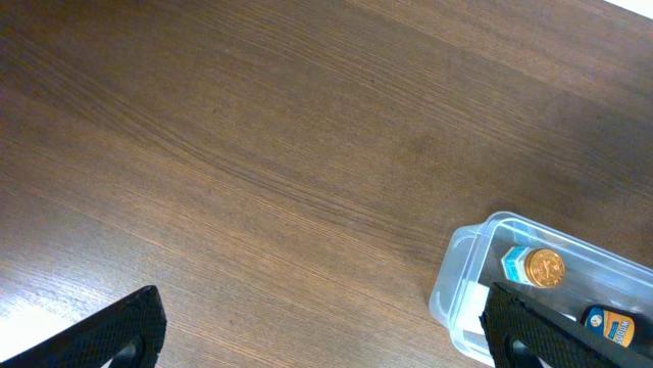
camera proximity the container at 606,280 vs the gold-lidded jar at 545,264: the gold-lidded jar
